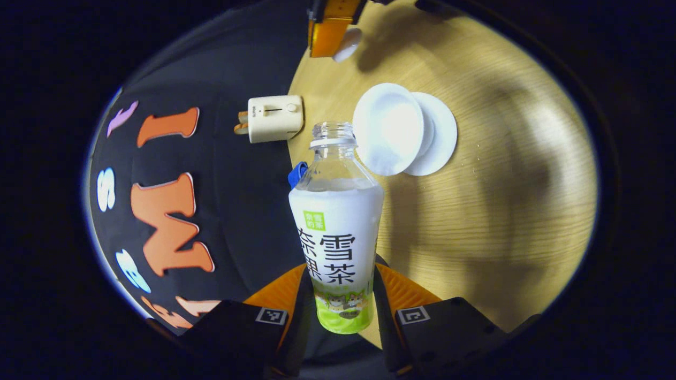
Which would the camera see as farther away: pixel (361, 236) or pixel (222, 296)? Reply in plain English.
Between pixel (222, 296) and pixel (361, 236), the one that lies farther from the camera is pixel (222, 296).
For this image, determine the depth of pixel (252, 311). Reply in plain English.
From the viewpoint of this photo, pixel (252, 311) is 60 mm away.
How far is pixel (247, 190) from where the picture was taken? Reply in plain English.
Measured from the camera, pixel (247, 190) is 551 mm away.
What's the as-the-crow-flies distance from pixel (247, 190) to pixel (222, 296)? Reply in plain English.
Between pixel (247, 190) and pixel (222, 296), the distance is 498 mm.
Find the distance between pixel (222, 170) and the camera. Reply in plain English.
In camera coordinates, pixel (222, 170) has a depth of 493 mm.
